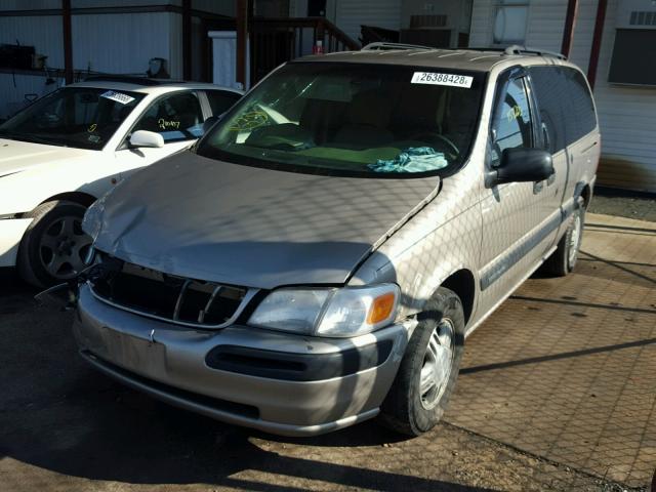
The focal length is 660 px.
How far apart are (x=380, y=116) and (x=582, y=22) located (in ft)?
26.9

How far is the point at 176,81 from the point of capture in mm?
6473

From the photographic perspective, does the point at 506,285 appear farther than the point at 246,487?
Yes

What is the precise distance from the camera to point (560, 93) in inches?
205

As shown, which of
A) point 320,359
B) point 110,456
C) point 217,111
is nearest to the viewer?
point 320,359

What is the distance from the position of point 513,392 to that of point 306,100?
7.28 feet

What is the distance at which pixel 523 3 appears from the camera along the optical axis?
11.1 m

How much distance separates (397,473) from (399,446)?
0.73 ft

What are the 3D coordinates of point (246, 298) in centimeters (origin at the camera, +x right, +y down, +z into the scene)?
(-34, 22, 274)

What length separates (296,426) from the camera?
2725 mm

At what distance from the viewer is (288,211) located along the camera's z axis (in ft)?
10.2

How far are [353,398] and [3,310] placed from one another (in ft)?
10.4

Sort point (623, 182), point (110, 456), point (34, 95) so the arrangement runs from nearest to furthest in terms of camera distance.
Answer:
point (110, 456) → point (623, 182) → point (34, 95)

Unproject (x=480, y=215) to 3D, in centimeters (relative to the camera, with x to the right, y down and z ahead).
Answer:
(82, -16, 353)

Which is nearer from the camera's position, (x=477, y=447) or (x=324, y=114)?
(x=477, y=447)

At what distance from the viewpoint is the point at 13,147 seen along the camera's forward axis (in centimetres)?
530

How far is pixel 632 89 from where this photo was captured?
10.5m

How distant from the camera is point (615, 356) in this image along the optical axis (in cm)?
448

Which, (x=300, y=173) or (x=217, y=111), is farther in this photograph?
(x=217, y=111)

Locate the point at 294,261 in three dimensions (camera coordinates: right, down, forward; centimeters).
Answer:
(-14, 7, 277)

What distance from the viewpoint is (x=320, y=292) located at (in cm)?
270

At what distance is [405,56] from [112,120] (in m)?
2.66

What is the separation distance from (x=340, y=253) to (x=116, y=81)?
4.20m
